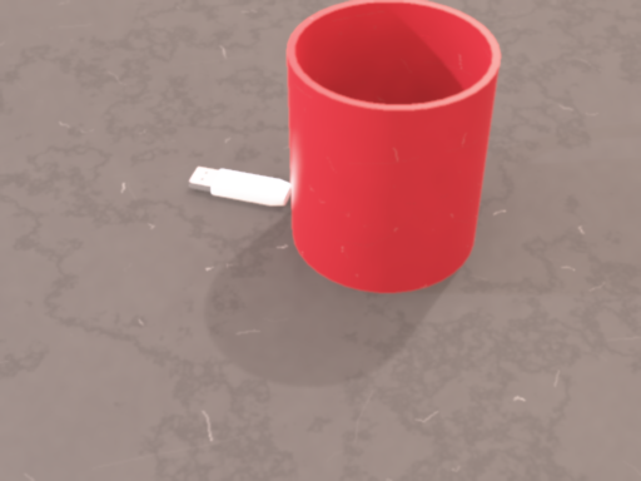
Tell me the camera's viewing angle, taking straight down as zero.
48°
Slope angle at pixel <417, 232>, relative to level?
90°
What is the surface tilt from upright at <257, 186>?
88°
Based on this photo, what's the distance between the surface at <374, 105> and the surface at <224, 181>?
13.2 cm
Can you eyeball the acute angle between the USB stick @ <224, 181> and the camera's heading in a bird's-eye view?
73°
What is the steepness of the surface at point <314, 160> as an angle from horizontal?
90°
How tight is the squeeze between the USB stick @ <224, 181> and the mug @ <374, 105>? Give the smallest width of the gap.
0.7 cm
